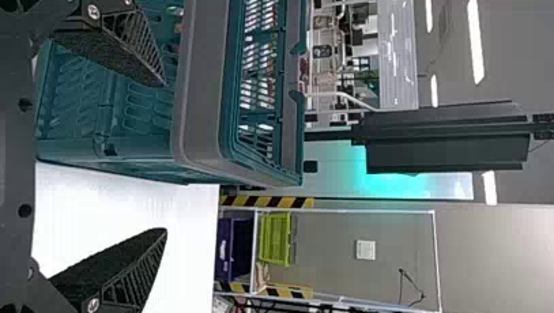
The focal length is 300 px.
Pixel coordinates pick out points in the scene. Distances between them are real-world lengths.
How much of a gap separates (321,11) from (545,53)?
2.554 meters

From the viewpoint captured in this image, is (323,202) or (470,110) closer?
(470,110)

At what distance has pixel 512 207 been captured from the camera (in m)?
1.838

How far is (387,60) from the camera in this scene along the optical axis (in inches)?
64.29

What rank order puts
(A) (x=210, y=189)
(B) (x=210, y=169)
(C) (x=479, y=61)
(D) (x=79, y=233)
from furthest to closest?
(C) (x=479, y=61)
(A) (x=210, y=189)
(D) (x=79, y=233)
(B) (x=210, y=169)

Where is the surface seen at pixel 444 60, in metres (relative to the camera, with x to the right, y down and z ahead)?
(2.679, -1.535, 4.651)

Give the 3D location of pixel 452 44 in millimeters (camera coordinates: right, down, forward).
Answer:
(2669, -1707, 4412)

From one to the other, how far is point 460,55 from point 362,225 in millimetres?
3533

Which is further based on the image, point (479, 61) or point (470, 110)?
point (479, 61)

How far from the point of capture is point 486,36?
142.65 inches

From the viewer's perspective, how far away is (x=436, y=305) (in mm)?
1832

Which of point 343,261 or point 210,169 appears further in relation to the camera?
point 343,261

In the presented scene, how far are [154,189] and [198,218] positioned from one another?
0.524ft

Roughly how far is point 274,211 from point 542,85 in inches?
111.67

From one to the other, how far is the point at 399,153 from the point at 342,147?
80.0 centimetres

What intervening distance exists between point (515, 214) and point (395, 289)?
89.4cm

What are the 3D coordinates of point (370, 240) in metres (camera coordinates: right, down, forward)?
(0.656, 0.585, 2.048)

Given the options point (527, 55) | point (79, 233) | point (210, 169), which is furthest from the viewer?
point (527, 55)

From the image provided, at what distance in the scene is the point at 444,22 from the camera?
14.930 ft

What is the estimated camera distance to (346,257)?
2074mm

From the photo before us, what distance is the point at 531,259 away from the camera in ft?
5.779

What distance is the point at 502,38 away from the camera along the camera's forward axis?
3.326 metres

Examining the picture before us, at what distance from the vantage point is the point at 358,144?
1.459m
